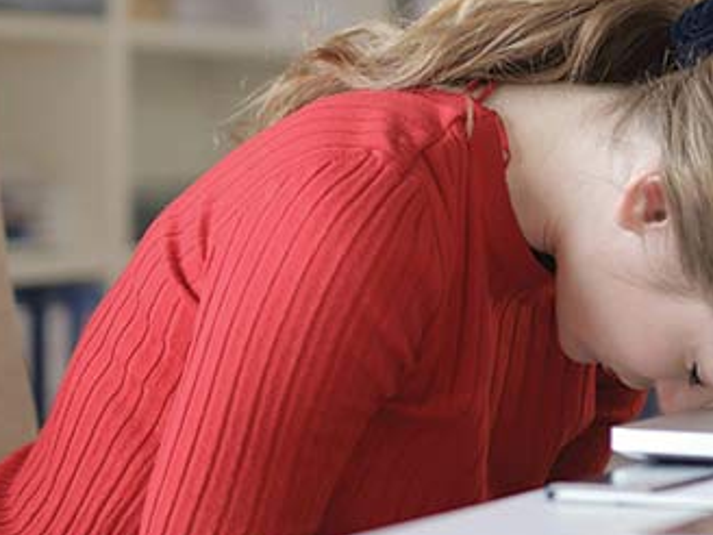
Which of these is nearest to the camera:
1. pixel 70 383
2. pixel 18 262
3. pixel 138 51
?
pixel 70 383

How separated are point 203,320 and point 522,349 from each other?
372mm

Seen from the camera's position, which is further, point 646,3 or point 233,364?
point 646,3

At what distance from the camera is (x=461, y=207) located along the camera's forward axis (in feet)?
4.18

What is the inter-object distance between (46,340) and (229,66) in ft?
3.09

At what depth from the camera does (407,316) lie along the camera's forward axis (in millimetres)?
1183

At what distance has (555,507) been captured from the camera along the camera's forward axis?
101 cm

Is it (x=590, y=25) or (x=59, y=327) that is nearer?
(x=590, y=25)

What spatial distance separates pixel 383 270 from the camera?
1.16 meters

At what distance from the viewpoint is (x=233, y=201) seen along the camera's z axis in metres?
1.24

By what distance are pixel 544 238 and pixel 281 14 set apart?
2168mm

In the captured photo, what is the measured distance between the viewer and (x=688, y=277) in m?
1.26

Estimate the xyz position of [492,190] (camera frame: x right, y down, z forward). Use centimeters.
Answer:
(8, -4, 131)

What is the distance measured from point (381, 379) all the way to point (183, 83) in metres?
2.59

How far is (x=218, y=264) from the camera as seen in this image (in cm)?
119

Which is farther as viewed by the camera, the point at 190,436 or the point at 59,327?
the point at 59,327

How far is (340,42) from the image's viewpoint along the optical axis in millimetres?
1513

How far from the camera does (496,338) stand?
1400 millimetres

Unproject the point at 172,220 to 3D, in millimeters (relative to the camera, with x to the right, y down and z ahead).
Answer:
(-106, -27, 1369)

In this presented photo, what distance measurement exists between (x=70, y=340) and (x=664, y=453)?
1.86 meters

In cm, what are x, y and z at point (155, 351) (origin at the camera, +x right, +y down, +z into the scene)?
(-11, 5, 132)

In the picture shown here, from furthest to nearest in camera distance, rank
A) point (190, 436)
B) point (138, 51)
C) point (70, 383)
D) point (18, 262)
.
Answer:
1. point (138, 51)
2. point (18, 262)
3. point (70, 383)
4. point (190, 436)

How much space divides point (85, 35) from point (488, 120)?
172 cm
